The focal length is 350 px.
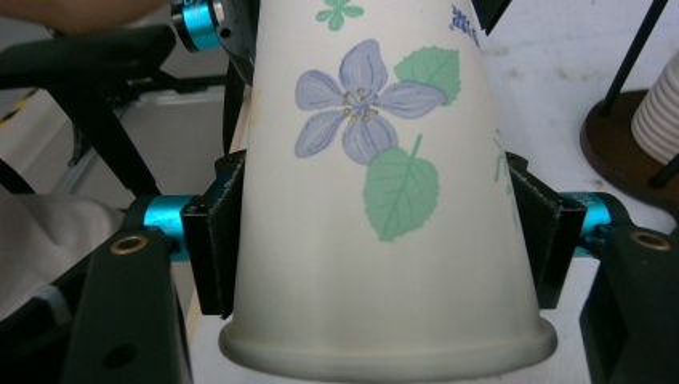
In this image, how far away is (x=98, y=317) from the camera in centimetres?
5.2

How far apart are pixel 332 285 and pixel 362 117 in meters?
0.034

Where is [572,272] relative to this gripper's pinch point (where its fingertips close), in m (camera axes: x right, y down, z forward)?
(0.122, 0.039, 0.081)

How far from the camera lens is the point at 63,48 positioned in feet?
1.363

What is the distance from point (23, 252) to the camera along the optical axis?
1.193ft

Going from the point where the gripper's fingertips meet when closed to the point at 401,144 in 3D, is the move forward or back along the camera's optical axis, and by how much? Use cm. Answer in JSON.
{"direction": "back", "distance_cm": 4.3}

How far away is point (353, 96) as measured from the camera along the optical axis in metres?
0.073

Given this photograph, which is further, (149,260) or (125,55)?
(125,55)

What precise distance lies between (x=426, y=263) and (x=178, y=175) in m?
1.213

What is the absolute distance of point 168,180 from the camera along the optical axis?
44.72 inches

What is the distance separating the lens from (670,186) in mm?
203

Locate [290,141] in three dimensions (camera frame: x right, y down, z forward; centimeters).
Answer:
(-1.0, -1.1, 7.4)

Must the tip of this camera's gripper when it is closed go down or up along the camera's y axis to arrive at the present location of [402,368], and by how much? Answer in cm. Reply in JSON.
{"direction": "down", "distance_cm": 2.1}

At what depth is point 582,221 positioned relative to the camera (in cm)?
7.2

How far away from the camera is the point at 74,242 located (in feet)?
1.311

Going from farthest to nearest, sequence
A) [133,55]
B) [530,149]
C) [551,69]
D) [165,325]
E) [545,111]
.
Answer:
[133,55]
[551,69]
[545,111]
[530,149]
[165,325]

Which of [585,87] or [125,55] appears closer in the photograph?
[585,87]

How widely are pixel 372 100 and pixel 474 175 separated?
0.086ft

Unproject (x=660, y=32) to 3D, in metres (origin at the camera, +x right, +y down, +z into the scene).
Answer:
(0.285, -0.141, 0.307)

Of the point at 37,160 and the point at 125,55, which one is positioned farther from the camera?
the point at 37,160

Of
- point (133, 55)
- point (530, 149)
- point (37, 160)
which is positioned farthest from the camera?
point (37, 160)

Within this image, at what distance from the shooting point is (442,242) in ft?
0.204

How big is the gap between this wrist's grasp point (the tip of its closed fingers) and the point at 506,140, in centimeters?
19.1

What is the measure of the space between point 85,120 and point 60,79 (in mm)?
97

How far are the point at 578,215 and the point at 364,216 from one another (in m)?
0.045

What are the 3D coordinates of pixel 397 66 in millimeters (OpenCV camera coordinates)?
(13, -27, 74)

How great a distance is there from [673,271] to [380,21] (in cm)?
7.4
